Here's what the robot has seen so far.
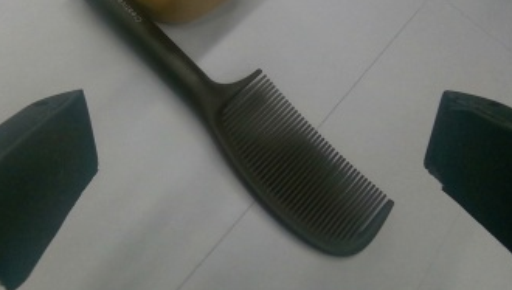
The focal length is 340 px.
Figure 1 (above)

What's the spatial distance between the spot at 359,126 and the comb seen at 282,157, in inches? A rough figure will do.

2 in.

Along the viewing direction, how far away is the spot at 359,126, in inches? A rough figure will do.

8 in.

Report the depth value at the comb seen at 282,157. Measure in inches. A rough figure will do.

7 in.

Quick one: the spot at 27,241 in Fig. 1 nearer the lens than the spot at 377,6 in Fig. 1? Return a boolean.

True

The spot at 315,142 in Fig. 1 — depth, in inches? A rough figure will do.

8 in.

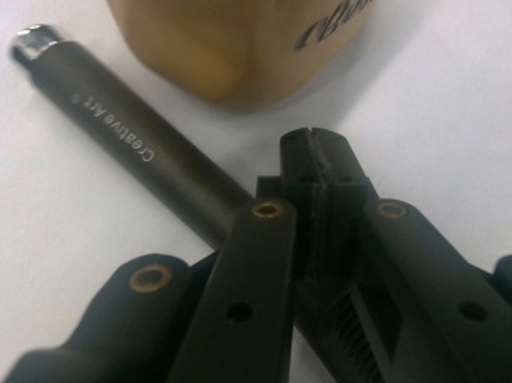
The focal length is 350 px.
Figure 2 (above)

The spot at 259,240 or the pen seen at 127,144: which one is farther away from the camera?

The pen seen at 127,144.

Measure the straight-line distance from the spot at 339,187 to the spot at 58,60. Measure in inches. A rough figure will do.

3 in.

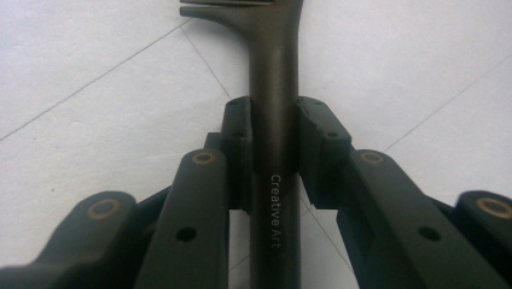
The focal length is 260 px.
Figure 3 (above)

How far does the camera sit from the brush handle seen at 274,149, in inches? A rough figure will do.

4 in.

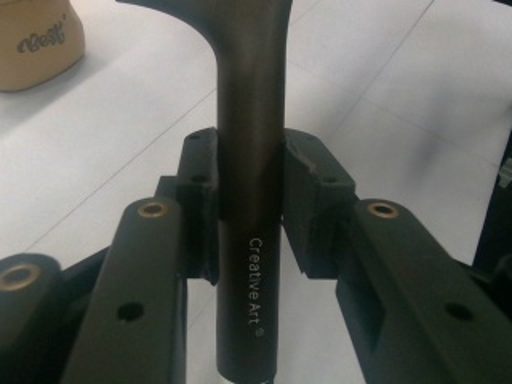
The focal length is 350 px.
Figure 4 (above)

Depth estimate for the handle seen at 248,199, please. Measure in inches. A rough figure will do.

4 in.

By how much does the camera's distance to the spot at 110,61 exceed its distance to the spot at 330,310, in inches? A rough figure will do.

3 in.

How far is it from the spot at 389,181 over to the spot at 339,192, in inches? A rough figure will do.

7 in.

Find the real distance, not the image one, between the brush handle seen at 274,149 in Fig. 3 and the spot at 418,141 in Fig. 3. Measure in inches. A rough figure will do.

3 in.

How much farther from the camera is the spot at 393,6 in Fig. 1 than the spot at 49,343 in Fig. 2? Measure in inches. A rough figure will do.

5 in.

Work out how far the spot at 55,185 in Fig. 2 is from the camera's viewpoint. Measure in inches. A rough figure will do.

4 in.

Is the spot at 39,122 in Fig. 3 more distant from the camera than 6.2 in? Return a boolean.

False

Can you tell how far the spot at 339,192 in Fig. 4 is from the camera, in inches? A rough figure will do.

3 in.

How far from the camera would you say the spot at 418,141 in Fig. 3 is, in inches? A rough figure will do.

5 in.

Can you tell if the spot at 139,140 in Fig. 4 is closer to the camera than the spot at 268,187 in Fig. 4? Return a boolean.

False

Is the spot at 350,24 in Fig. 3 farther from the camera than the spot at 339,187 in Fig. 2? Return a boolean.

True

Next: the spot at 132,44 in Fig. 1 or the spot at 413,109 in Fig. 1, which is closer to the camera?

The spot at 132,44 in Fig. 1.

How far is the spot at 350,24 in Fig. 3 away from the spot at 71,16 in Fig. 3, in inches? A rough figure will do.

4 in.

